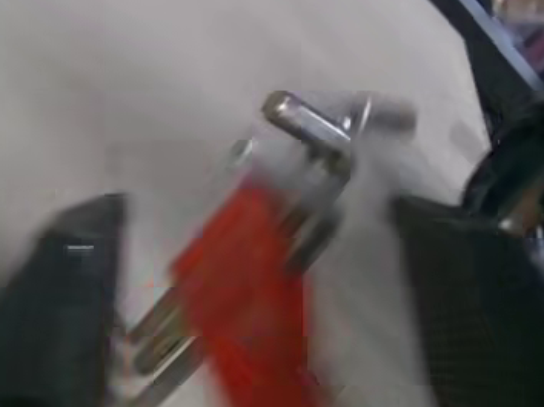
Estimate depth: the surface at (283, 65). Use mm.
270 millimetres
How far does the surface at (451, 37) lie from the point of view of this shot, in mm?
729 millimetres
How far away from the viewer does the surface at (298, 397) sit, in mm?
84 millimetres
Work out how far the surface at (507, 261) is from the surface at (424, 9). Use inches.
27.2 inches
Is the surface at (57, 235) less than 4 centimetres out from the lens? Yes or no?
no
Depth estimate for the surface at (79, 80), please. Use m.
0.157 metres
